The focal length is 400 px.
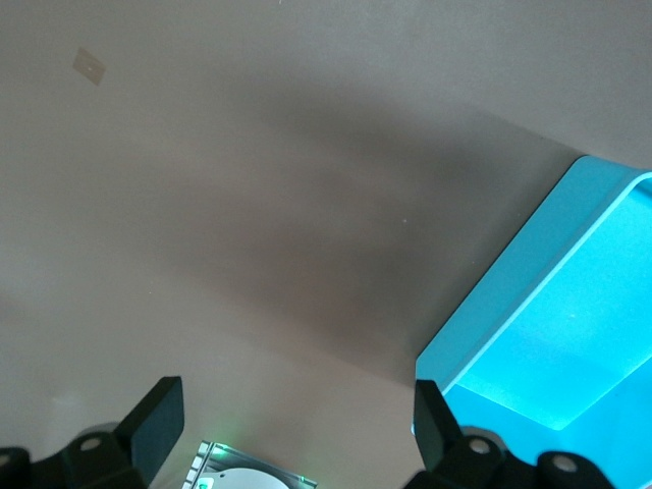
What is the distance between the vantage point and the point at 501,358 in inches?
18.63

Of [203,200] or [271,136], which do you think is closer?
[271,136]

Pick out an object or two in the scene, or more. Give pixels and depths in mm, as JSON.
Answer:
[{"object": "bin", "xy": [572, 327], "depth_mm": 443}]

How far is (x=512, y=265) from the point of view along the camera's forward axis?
379 mm

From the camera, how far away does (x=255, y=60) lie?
1.198 feet

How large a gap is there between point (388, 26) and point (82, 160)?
35.0cm

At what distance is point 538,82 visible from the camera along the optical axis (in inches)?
13.55

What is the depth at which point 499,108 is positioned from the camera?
14.07 inches

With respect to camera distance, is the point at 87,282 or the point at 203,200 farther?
the point at 87,282

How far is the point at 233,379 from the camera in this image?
54.9 centimetres

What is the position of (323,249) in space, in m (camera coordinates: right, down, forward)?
(-0.006, 0.003, 0.442)

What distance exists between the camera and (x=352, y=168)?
39.8cm

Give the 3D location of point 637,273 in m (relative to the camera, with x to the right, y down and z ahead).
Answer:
(0.321, 0.029, 0.406)

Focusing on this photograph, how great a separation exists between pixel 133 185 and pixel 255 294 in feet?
0.607

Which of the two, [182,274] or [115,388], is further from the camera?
[115,388]

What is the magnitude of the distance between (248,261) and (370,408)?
267mm

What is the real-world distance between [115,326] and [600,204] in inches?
22.34

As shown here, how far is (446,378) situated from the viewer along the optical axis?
0.387m
